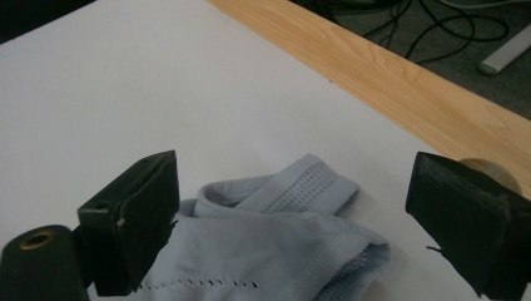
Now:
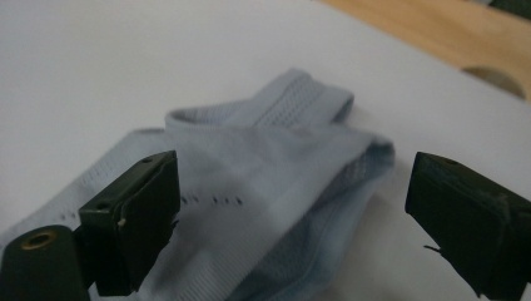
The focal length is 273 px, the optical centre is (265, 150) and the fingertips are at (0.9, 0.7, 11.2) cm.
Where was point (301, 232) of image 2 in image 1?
out of view
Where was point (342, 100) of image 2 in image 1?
[349, 192]
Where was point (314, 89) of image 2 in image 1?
[328, 177]
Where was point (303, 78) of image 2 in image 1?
[319, 164]
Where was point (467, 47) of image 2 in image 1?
[470, 138]
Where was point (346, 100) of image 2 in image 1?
[353, 192]
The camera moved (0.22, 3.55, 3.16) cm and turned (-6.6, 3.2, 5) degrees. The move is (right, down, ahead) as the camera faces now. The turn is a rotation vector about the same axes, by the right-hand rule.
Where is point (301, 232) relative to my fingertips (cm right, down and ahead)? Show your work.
Same point in image 1: out of view, so can't triangulate
Depth by eye ≈ 12.9 cm
Right of the camera = (x − centre x) × depth ÷ focal length = (301 − 265) × 12.9 ÷ 273 = 1.7 cm
Down from the camera = (y − centre y) × depth ÷ focal length = (232 − 150) × 12.9 ÷ 273 = 3.9 cm
Offset = (right, down, depth) − fingertips = (1.7, 3.9, 12.9) − (0.9, 0.7, 11.2) = (0.8, 3.2, 1.7) cm
Between the fingers? no
